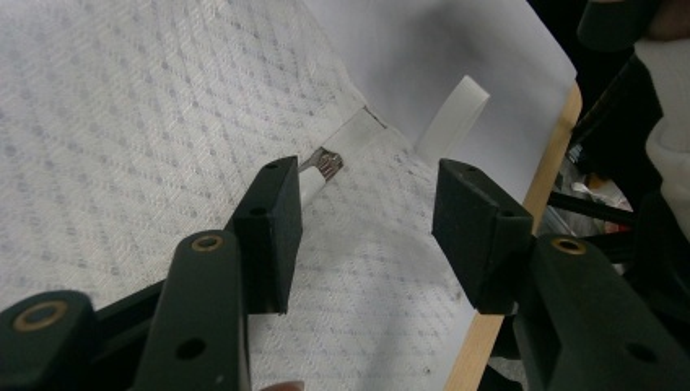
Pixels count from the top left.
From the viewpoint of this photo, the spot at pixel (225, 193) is 11 cm away.
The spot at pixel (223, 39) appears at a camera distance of 12 cm.
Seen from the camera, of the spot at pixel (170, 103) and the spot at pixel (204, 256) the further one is the spot at pixel (170, 103).
